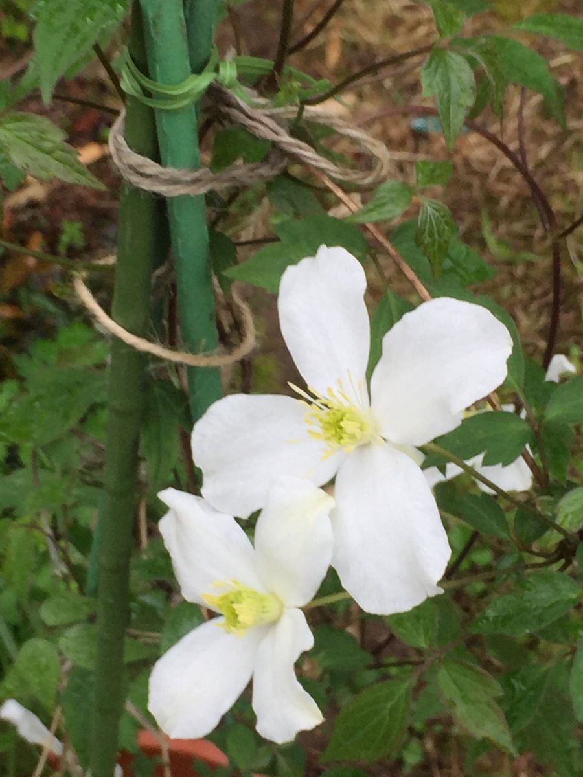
depth of the green stem @ [493, 485]
about 25.1 cm
Determine whether the white clematis flower @ [357, 423] is positioned at a distance of less than 30 cm from the camera.
yes
Estimate the distance that separates the small green leaflet @ [449, 89] and the smaller white flower @ [244, 610].
about 12.4 cm
Tell me the distance from the viewpoint to the white petal @ [386, 531].
about 21.9 cm
What distance is there between the green stem @ [493, 485] and the white clematis flower @ [357, 423]?
about 3.9 cm
Not the pixel distance, the real one: how far is the surface at [223, 634] from the white petal @ [386, 531]?
about 5.8 cm
Camera distance of the smaller white flower @ [244, 610]?
about 24.5 cm
Estimate the camera's range to the small green leaflet @ [449, 89].
about 23.7 cm
